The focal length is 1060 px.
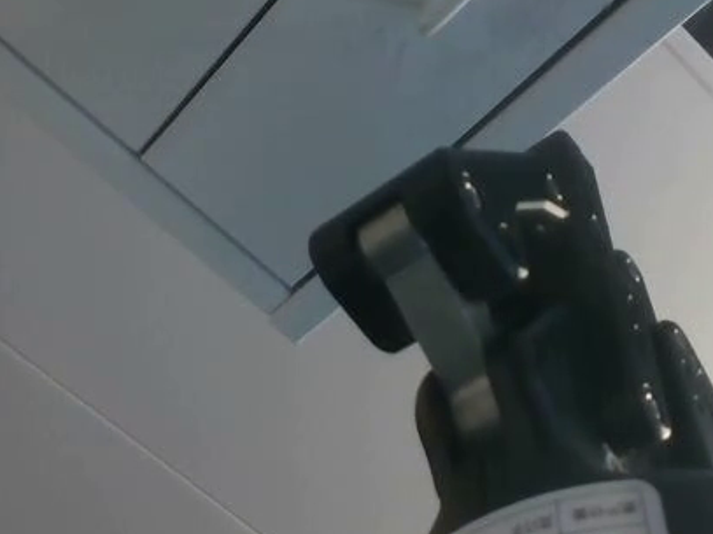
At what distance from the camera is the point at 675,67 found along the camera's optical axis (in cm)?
121.3

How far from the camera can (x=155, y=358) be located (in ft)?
4.123

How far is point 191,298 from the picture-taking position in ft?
4.075

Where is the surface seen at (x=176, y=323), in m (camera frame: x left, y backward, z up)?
(0.209, -1.248, -0.066)

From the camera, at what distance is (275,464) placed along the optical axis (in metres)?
1.293

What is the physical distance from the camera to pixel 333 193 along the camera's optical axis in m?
0.394

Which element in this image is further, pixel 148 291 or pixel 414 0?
pixel 148 291

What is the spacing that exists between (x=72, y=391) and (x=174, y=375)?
0.118m

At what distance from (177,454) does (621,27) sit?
1037 millimetres

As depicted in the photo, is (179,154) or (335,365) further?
(335,365)

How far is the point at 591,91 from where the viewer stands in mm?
351

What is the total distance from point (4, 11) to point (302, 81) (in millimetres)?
109

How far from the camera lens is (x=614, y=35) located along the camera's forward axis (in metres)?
0.341

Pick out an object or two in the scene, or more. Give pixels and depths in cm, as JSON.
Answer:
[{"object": "drawer fronts", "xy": [316, 27], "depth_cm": 37.0}]

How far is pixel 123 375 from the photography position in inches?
49.62

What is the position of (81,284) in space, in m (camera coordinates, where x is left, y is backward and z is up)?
(0.312, -1.234, -0.021)

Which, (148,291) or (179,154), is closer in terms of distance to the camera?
(179,154)

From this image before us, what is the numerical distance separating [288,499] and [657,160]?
23.75 inches
